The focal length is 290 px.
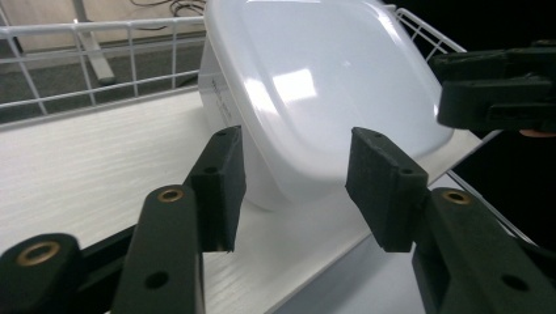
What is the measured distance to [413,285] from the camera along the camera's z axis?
1.246 feet

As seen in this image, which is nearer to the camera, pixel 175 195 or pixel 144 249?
pixel 144 249

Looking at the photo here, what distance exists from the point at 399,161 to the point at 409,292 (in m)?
0.364

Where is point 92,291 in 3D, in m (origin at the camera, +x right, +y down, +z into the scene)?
(-0.042, 0.030, 0.063)

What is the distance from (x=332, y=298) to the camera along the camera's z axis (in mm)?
342

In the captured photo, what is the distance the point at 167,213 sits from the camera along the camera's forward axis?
0.227ft

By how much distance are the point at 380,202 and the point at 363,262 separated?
1.086 ft

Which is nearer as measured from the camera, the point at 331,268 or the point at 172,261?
the point at 172,261

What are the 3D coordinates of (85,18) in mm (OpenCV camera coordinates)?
(-923, -666, 1354)

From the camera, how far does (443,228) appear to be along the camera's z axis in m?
0.066

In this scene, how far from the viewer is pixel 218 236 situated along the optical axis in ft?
0.289

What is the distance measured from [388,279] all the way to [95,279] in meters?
0.389

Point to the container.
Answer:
[328,84]

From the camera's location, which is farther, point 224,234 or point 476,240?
point 224,234

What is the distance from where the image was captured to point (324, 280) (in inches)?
13.89

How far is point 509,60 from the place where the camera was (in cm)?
17.8

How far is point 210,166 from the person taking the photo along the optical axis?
87mm
